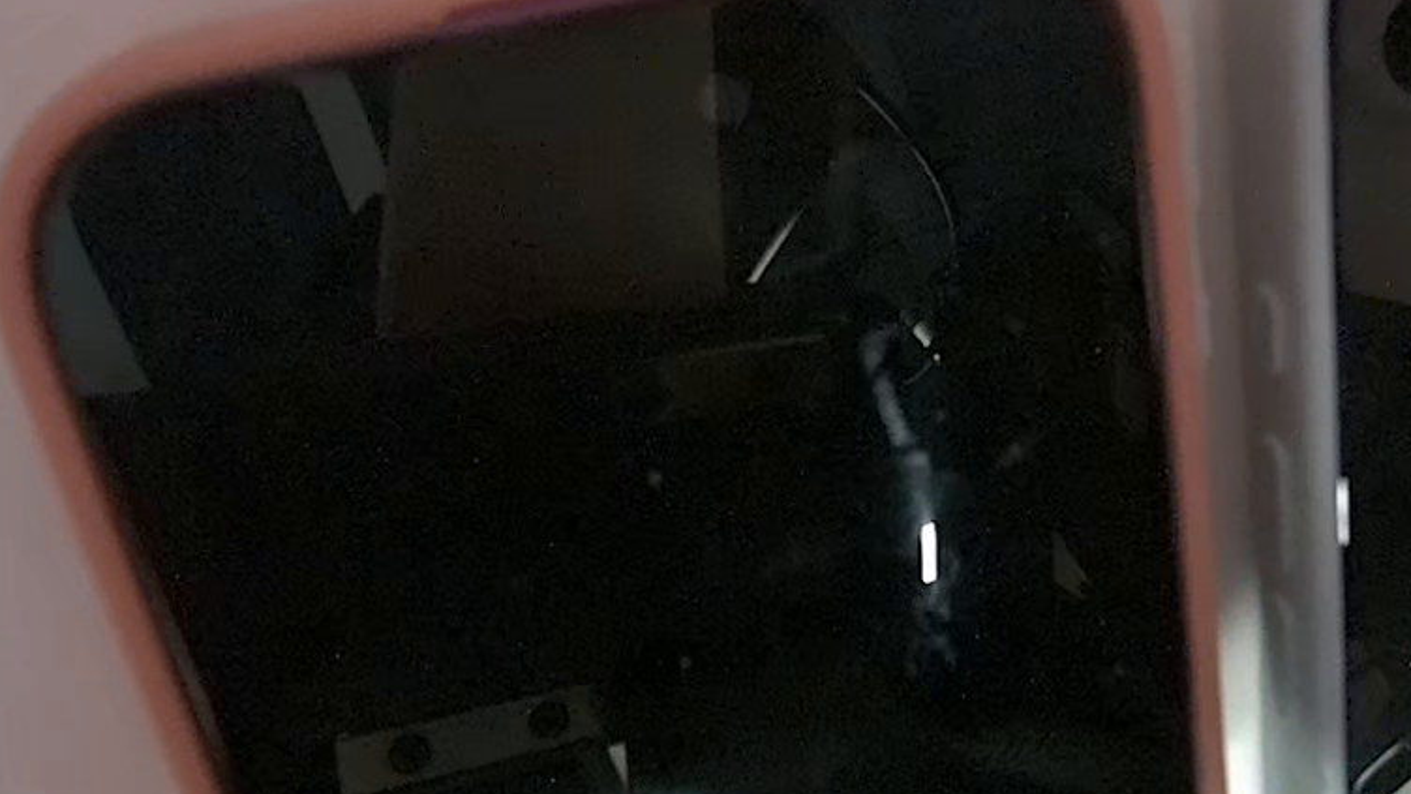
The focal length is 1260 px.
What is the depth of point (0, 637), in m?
0.091
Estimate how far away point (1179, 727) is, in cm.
10.6
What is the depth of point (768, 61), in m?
0.085
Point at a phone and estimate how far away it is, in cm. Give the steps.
Location: (599, 327)
Edges: (194, 788), (1207, 661)
Apparent size = sqrt((1207 - 194)^2 + (788 - 661)^2) = 1021 px
Actual size ≈ 7.9 cm
Depth = focal length * actual size / apparent size = 1260 * 7.9 / 1021 = 9.7 cm
